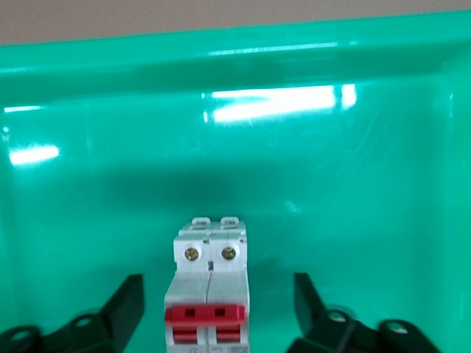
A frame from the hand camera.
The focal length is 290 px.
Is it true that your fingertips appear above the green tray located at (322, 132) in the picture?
no
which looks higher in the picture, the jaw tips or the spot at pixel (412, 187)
the spot at pixel (412, 187)
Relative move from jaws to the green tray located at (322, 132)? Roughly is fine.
right by 6 cm / up by 9 cm / forward by 2 cm
